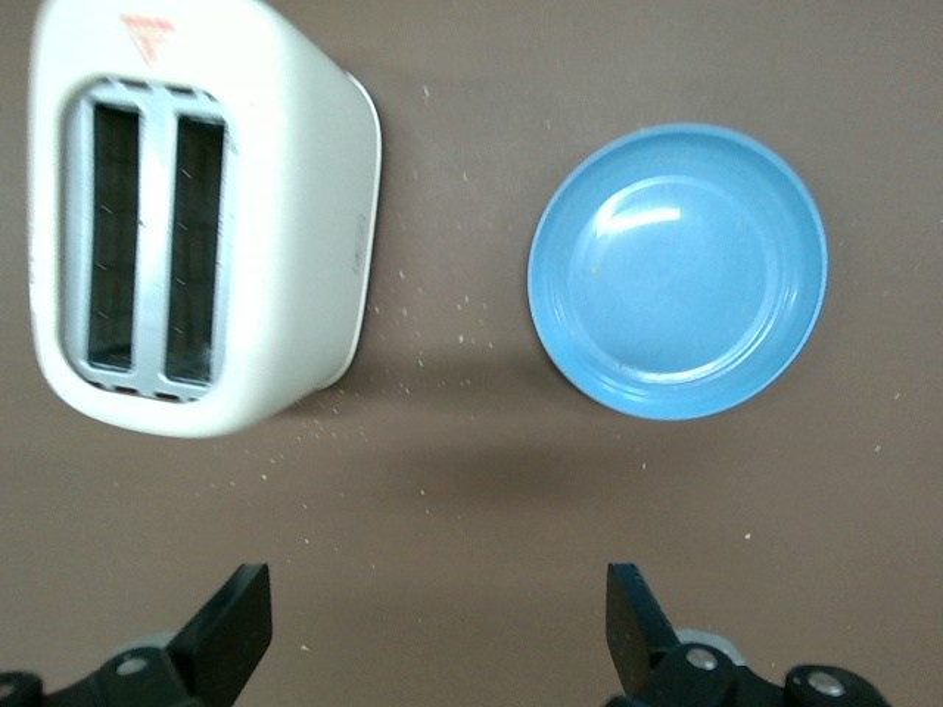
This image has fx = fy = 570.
offset fingertips→the white toaster seen at 208,220, gripper frame, all three axes
left 132 millimeters, up 124 millimeters, forward 147 millimeters

which way to nudge the arm for the blue plate seen at 678,270, left or right
right

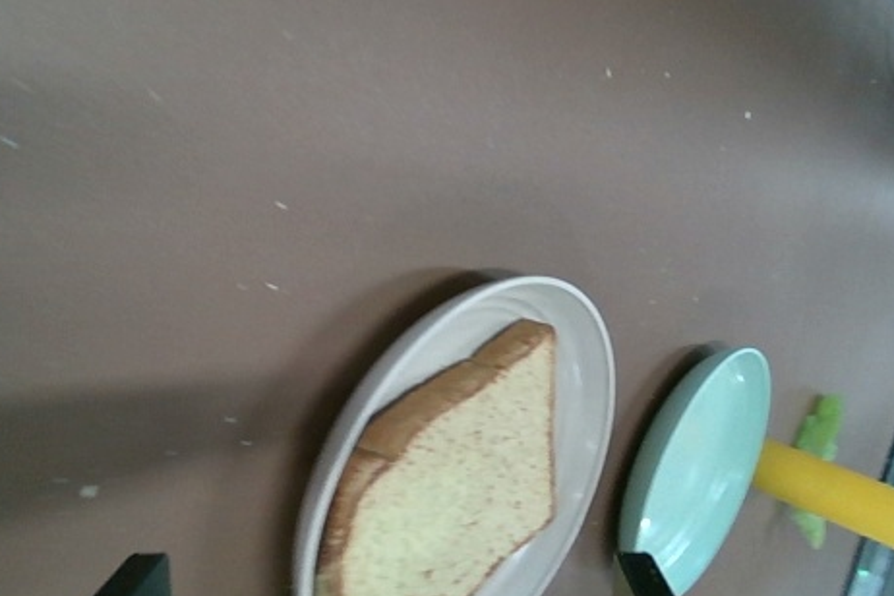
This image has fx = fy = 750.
which way to nudge the arm for the plate seen at 593,372, left or right
right

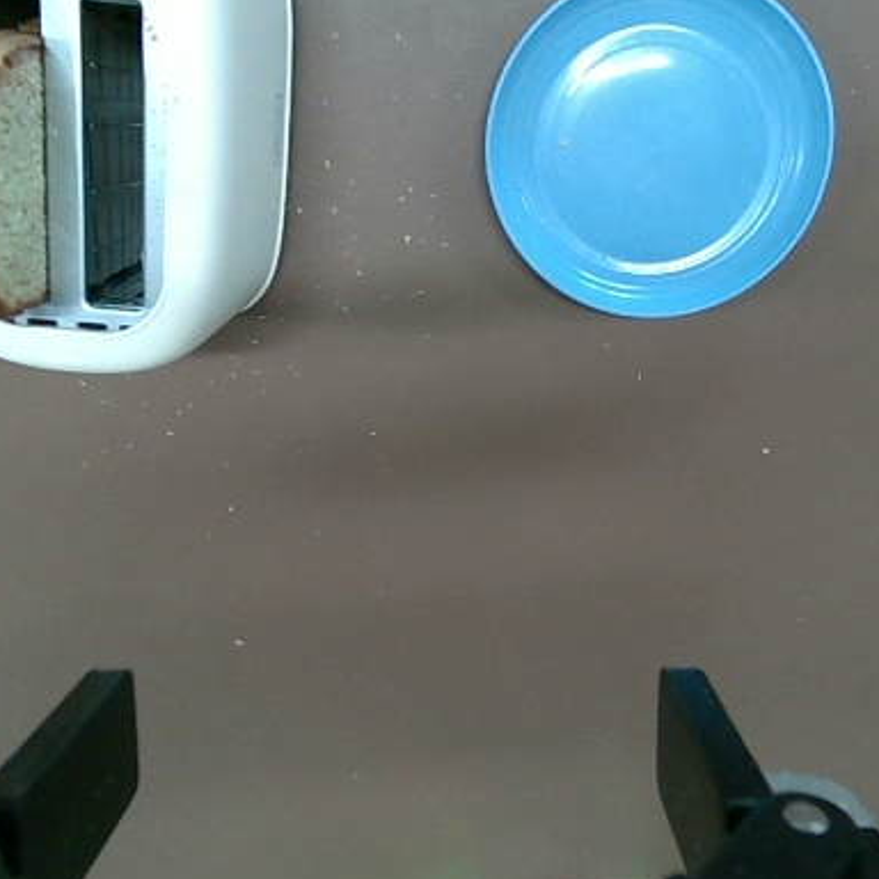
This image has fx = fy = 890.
which way to nudge the arm for the toaster seen at 94,115, left or right
left

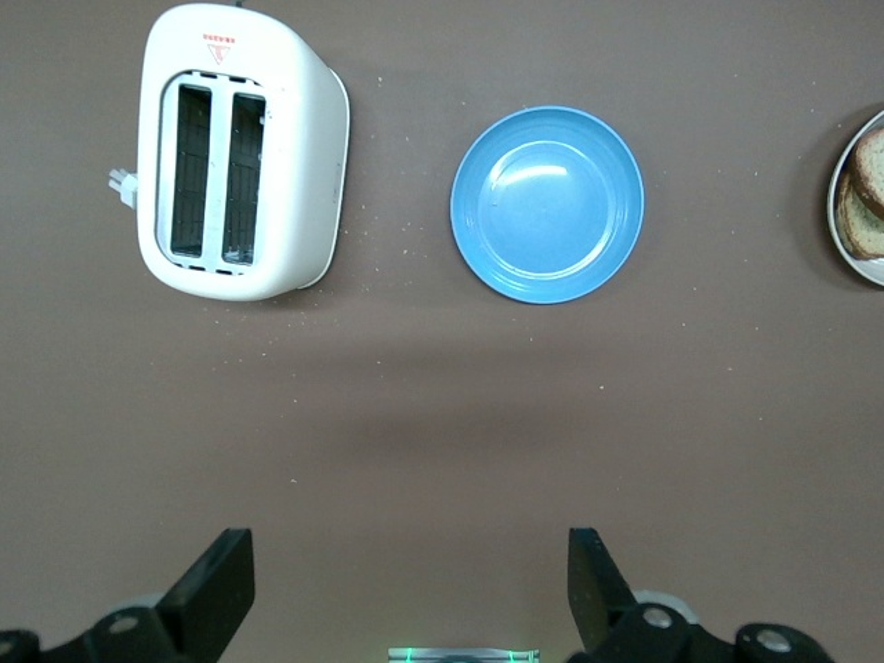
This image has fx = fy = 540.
which way to nudge the arm for the toaster seen at 238,154, left or right
left

